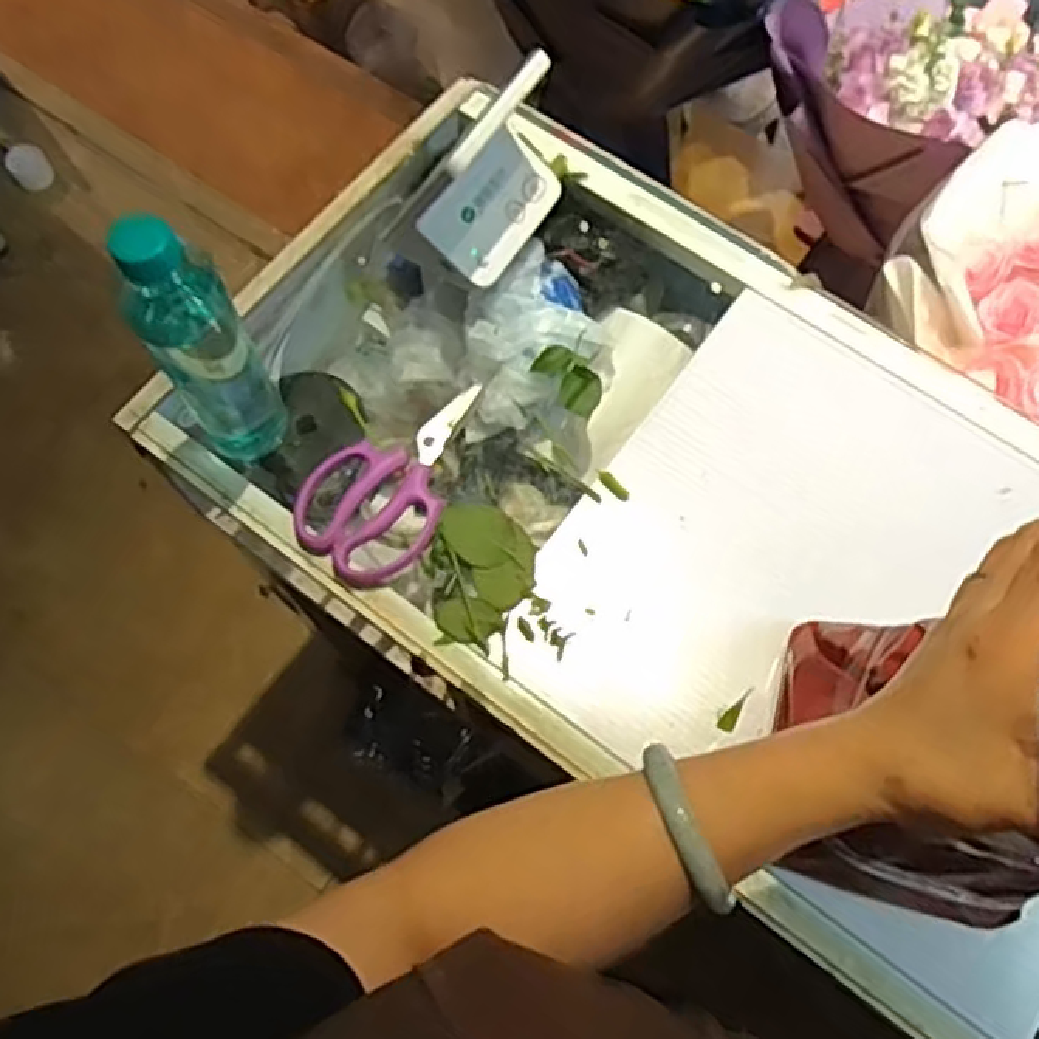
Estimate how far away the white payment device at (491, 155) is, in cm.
64.5
